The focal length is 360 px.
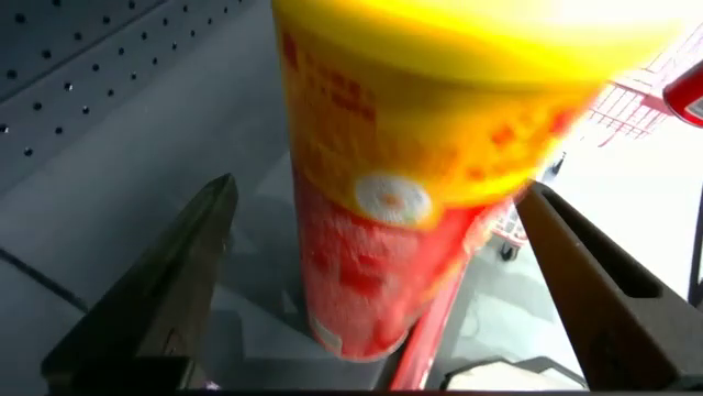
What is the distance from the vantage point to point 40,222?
25.0cm

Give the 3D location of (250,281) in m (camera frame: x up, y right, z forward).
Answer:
(-0.048, -0.066, 0.236)

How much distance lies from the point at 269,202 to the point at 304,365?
0.381ft

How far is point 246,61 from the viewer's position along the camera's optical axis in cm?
36.0

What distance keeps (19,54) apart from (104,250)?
0.14 meters

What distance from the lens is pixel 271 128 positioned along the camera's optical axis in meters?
0.31

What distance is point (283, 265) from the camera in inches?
9.55

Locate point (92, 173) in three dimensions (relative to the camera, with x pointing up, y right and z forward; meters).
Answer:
(0.026, -0.198, 0.273)

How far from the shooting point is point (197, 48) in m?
0.36

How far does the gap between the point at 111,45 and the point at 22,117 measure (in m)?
0.08

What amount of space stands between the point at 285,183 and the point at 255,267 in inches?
2.83

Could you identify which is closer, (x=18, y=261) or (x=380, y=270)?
(x=380, y=270)

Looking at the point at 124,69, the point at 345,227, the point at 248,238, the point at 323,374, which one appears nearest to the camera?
the point at 345,227

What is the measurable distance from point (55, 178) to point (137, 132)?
0.07 metres

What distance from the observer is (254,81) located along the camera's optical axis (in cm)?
34.3

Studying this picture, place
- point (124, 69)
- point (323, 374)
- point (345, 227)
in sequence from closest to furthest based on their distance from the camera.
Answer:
point (345, 227), point (323, 374), point (124, 69)

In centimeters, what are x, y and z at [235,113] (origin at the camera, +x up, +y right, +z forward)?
(8.3, -10.3, 31.8)

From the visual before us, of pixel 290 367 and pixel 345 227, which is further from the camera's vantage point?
pixel 290 367

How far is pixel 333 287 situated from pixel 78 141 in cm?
27.7

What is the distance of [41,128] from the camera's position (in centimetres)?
26.0

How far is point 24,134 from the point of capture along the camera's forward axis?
25.3 centimetres

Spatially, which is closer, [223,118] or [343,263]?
[343,263]

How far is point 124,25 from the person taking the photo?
0.29 meters
